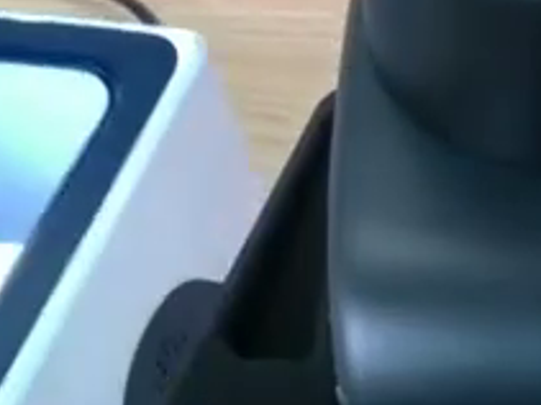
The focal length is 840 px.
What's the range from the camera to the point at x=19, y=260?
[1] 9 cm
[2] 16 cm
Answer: [2]
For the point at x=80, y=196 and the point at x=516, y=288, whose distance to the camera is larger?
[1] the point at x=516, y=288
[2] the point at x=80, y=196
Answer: [2]
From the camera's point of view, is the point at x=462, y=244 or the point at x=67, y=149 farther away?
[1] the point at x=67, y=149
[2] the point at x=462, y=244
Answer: [1]
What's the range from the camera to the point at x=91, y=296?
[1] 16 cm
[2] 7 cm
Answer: [1]
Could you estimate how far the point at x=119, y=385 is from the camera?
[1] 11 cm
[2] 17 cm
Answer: [2]
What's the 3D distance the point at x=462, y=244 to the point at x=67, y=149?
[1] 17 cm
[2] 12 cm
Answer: [2]
